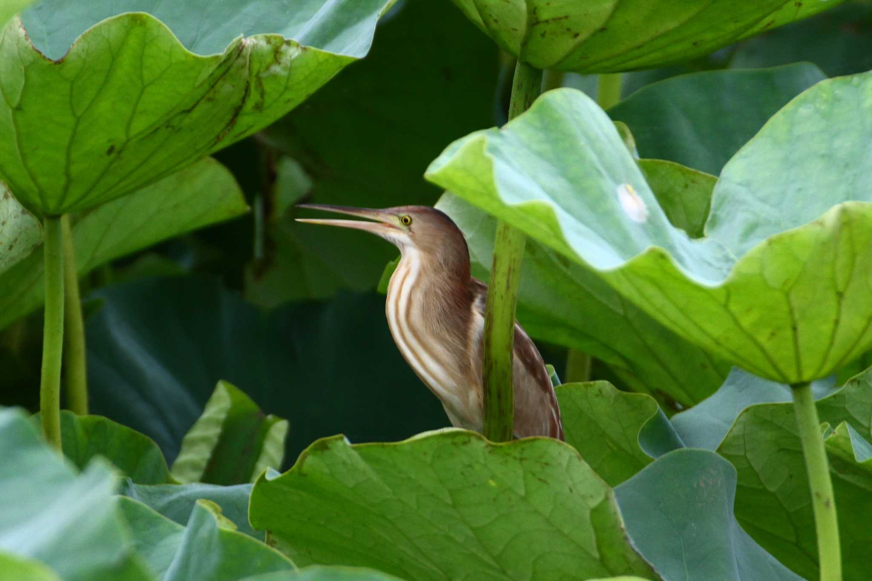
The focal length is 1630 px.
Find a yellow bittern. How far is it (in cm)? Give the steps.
Position in the image: (449, 319)
Opposite edges: (373, 209), (530, 434)
Apparent size = √((530 - 373)² + (434 - 209)²) = 274 px
Actual size ≈ 19.5 cm
Distance = focal length × actual size / apparent size = 1630 × 19.5 / 274 = 116.0 cm
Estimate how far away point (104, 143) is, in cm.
99.4
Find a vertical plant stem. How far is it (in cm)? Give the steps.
Position in the image: (506, 293)
Opposite edges: (493, 440), (524, 64)
Apparent size = √((524 - 493)² + (440 - 64)²) = 377 px
Actual size ≈ 22.4 cm
Distance = focal length × actual size / apparent size = 1630 × 22.4 / 377 = 96.8 cm
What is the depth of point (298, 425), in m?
1.428
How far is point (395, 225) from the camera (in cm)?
123.3
